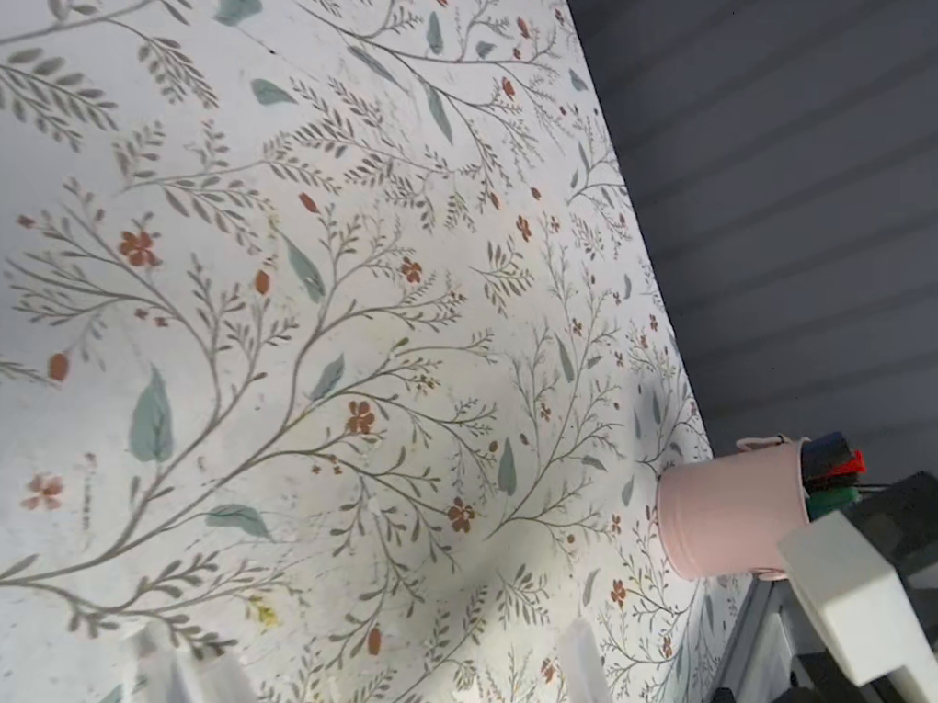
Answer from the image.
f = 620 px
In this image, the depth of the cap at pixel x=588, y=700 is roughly 17.7 centimetres.
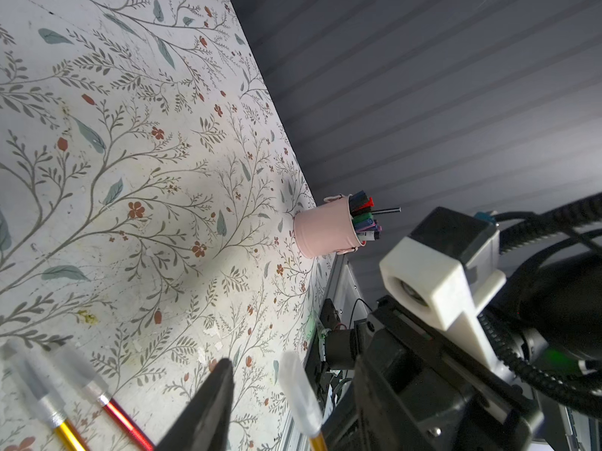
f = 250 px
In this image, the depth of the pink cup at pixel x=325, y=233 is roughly 46.3 centimetres.
